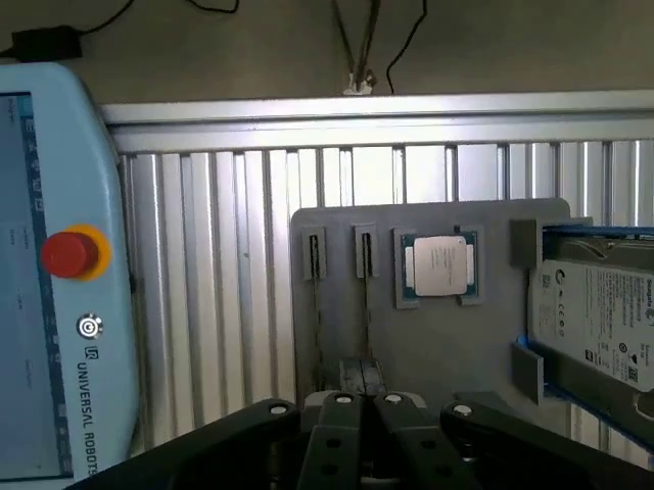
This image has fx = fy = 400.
What's the distance to the drive at column 598, row 315 from the camera position in centimeters? Return JSON. -> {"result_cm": 22.1}
What's the distance to the ram at column 366, row 307 from the camera position in centimeters? Return JSON. -> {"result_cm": 29.7}
What's the distance to the pendant at column 55, row 296 from the camera position in centimeters? Return JSON. -> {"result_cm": 26.4}
What's the distance to point column 523, row 187 from the camera position in centimeters? Return JSON. -> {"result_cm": 30.5}
What's the distance to point column 259, row 429 from the camera position in centimeters? Return JSON. -> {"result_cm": 9.4}
What's the distance to point column 453, row 286 from the camera position in centimeters? Return JSON. -> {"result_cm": 28.6}
Is point column 225, row 81 nearer to the point the photo was taken from than point column 399, row 134? Return JSON. -> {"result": false}
What's the distance from my viewpoint to point column 203, row 328 in centimeters? Return JSON. -> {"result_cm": 30.9}
